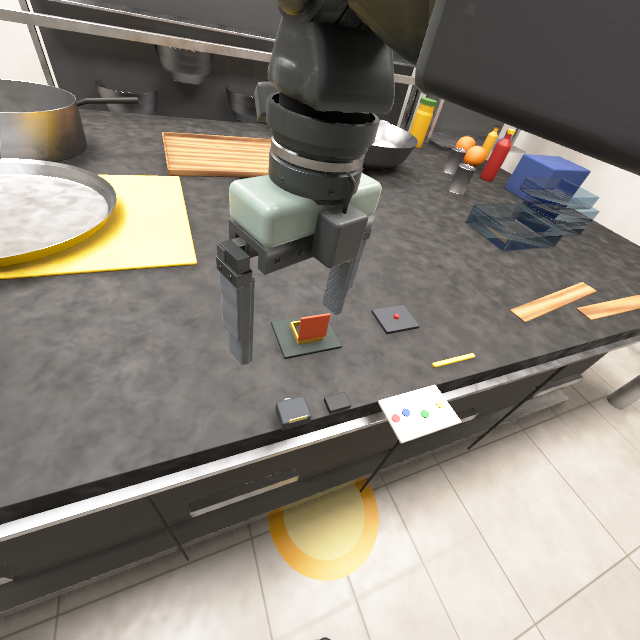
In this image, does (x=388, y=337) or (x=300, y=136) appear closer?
(x=300, y=136)

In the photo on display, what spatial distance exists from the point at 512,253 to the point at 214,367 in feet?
4.177

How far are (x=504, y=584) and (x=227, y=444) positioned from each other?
4.440ft

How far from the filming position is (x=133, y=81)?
2125mm

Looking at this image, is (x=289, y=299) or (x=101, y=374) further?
(x=289, y=299)

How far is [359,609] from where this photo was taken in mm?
1109

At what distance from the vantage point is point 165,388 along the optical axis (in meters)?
0.640

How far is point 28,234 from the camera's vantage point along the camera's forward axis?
0.876 meters

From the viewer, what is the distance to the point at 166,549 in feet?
3.570

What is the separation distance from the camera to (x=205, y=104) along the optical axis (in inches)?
92.67

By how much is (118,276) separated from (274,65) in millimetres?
836

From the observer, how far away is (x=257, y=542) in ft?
3.918

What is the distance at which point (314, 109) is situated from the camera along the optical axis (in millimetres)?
173

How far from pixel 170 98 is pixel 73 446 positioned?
2.558 m

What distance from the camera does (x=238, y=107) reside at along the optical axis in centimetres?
226.8

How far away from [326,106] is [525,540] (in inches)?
71.34

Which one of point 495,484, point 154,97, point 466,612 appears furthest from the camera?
point 154,97

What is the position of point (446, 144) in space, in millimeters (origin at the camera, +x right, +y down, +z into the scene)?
(930, -1290, 2342)

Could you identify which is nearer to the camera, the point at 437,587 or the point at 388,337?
the point at 388,337

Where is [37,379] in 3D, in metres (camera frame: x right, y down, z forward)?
(-0.539, 0.114, 0.608)

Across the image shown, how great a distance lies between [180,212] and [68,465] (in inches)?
33.12

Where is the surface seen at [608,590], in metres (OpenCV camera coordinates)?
(1.157, 1.084, 1.277)

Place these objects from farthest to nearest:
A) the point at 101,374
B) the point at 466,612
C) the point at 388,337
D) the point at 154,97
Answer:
the point at 154,97
the point at 466,612
the point at 388,337
the point at 101,374
